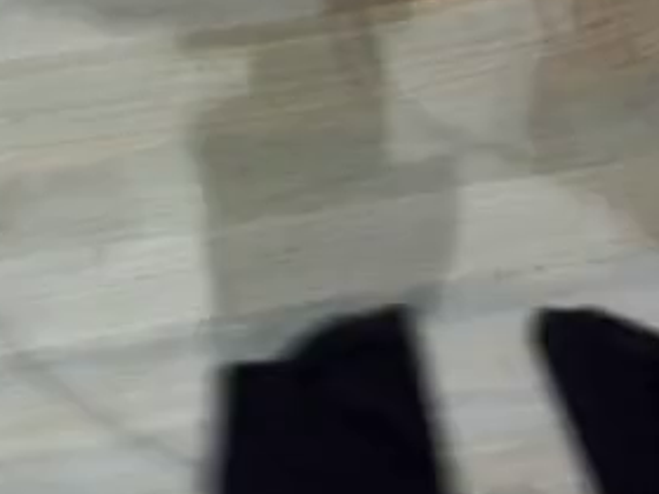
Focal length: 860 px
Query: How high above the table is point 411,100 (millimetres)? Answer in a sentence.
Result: Point 411,100 is 0 mm above the table.
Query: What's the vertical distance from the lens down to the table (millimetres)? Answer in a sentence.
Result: The lens's height over the table is 413 mm.
